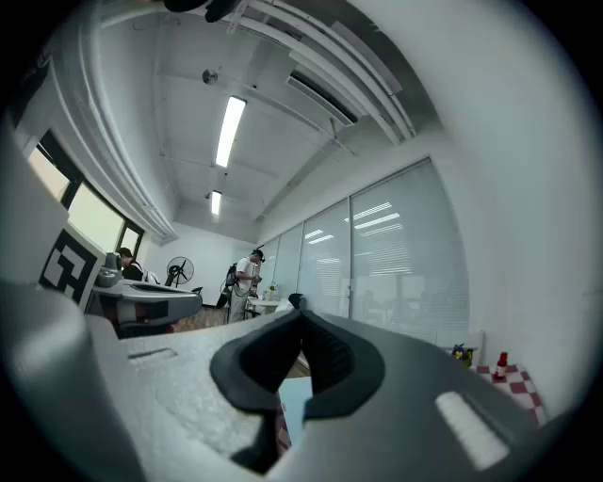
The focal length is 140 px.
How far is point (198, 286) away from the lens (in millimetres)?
3762

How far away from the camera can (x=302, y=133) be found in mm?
2100

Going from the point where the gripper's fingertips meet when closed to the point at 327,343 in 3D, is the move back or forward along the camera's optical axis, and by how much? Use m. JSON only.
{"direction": "back", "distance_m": 0.037}

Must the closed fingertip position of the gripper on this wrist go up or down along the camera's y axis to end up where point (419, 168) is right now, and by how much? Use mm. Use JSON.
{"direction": "up", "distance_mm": 774}

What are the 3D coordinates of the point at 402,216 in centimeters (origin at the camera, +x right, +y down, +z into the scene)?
(94.6, -23.3, 116.9)

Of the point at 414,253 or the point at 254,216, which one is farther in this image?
the point at 254,216

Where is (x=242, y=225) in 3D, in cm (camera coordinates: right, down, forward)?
(-222.9, -57.0, 506.1)

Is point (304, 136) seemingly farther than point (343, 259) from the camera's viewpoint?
Yes

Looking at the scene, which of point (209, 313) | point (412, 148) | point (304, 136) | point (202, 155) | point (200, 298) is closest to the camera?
point (200, 298)

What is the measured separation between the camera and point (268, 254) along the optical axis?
3.955 meters

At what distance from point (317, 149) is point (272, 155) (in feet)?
3.068

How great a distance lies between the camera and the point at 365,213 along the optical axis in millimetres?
1574

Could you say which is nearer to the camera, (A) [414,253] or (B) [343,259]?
(A) [414,253]

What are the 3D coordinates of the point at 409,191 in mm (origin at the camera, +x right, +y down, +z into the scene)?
(1038, -478, 1150)

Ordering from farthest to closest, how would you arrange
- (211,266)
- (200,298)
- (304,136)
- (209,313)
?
1. (211,266)
2. (209,313)
3. (304,136)
4. (200,298)

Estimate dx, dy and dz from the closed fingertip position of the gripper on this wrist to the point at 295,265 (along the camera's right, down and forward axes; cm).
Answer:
(-12.1, 39.4, 247.5)

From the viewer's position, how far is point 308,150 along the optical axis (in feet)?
7.759

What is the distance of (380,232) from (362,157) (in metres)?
1.200

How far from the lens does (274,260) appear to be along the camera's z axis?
3.451 meters

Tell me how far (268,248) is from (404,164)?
3719 mm

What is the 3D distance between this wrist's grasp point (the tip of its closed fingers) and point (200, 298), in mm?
139

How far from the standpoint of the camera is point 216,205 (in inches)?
134.38

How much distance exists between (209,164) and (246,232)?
2793mm

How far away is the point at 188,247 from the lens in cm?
391.7

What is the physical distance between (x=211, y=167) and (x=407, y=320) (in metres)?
4.237

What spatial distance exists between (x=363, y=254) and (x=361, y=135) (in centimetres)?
193.9

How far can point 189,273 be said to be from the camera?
359.6cm
